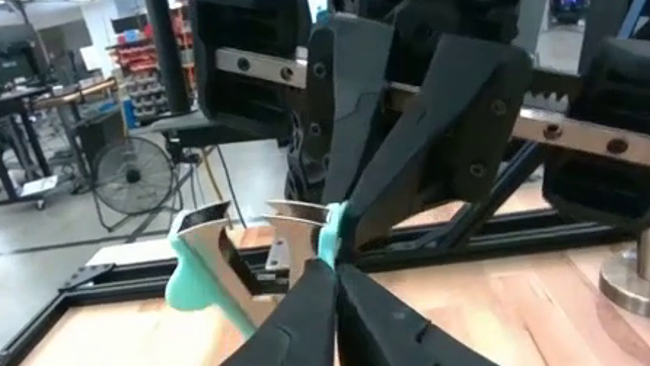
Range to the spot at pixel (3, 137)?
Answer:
Approximately 3461 millimeters.
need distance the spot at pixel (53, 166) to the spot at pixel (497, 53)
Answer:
Just about 4208 millimeters.
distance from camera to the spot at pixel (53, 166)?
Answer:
The spot at pixel (53, 166) sits about 3690 millimeters away.
